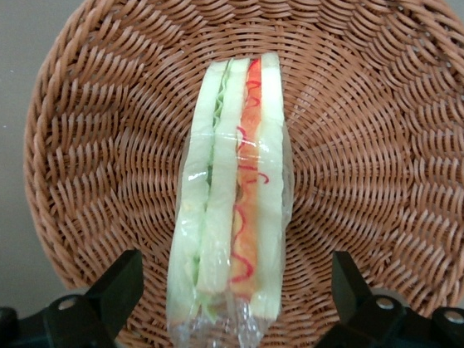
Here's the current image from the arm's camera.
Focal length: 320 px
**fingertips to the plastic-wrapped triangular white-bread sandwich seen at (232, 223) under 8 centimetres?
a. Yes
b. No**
a

